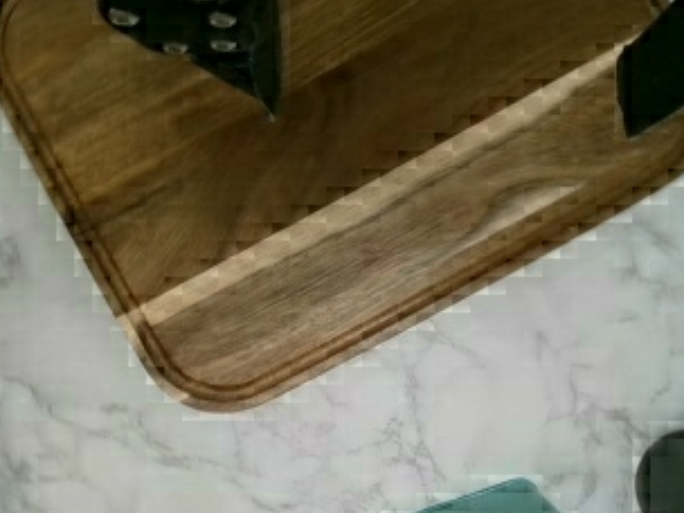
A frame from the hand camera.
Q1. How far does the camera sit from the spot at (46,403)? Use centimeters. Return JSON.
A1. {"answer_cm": 43.2}

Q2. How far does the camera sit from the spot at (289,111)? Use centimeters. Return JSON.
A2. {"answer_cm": 42.6}

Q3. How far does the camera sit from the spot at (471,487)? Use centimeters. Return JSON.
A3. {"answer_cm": 43.7}

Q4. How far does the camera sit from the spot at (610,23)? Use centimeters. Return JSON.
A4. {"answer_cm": 43.3}

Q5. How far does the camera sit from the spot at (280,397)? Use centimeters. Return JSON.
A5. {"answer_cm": 43.6}

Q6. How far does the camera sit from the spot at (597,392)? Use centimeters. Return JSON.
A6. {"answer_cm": 44.2}

